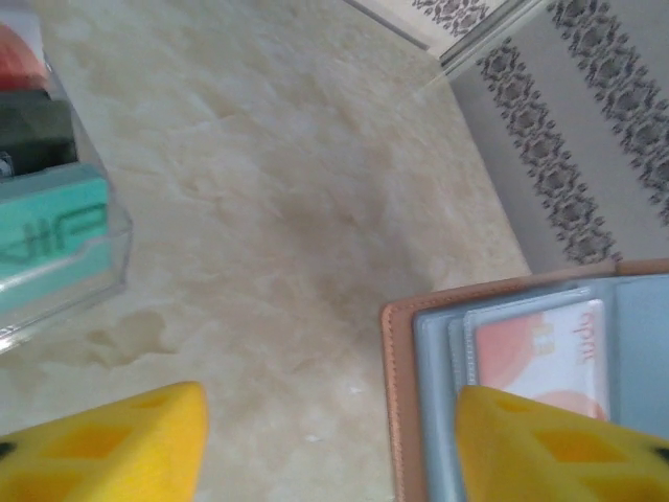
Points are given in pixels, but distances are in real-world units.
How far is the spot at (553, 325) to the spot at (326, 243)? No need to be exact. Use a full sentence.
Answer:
The distance separating the spot at (553, 325) and the spot at (326, 243) is roughly 218 millimetres.
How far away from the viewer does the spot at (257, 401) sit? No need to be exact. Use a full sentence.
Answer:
Seen from the camera, the spot at (257, 401) lies at a depth of 249 millimetres.
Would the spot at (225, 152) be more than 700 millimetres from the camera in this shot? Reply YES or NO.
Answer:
NO
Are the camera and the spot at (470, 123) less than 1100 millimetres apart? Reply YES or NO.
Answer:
YES
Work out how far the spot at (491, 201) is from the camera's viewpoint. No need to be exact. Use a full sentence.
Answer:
The range from the camera to the spot at (491, 201) is 640 millimetres.
